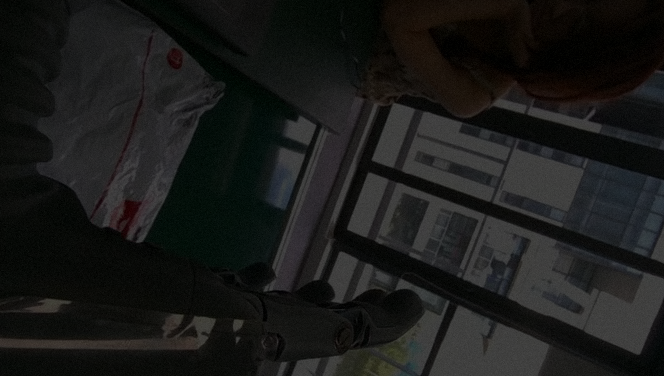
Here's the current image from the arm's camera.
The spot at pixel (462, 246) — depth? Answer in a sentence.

The depth is 2.15 metres.

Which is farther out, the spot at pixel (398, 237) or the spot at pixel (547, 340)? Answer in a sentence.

That would be the spot at pixel (398, 237).

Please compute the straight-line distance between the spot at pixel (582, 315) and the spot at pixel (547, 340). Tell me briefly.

~0.21 metres

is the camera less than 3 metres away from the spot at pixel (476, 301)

yes

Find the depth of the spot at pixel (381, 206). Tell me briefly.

2.35 metres or so.

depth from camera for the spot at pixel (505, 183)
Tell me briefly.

About 2.08 metres.

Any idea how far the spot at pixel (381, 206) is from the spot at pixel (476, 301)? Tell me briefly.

Straight line: 0.72 metres.

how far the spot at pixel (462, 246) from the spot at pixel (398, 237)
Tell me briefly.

Estimated: 0.35 metres.

